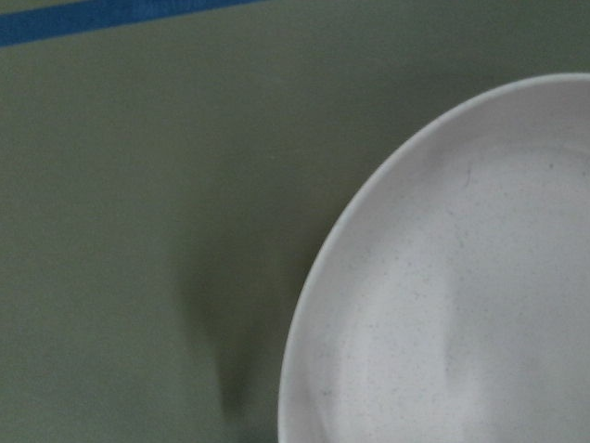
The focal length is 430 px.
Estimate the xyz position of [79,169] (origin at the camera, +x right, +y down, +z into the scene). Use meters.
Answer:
(-0.072, -0.017, 0.145)

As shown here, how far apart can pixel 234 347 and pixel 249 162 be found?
6.8 centimetres

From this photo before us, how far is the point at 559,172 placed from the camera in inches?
6.75

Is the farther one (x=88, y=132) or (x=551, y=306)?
(x=551, y=306)

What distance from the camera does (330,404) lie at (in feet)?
0.51

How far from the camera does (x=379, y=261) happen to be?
0.16m

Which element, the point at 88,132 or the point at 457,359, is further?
the point at 457,359

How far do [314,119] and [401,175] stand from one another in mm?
38

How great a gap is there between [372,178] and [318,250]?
0.04 meters

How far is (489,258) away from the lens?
169 mm

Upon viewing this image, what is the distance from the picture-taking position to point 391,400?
0.533 feet

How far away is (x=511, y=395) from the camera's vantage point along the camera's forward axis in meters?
0.17

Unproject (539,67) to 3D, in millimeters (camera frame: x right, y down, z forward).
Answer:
(100, -63, 177)

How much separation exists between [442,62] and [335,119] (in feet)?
0.16

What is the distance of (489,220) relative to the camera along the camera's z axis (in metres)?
0.17

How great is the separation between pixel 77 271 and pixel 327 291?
8.5 centimetres

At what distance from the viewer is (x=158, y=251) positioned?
151 millimetres

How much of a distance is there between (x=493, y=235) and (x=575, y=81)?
0.06 metres

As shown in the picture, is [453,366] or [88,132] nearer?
[88,132]

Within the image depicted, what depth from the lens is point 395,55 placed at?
16.5 centimetres

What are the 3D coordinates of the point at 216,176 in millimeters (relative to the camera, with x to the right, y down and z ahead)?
(-28, -16, 154)
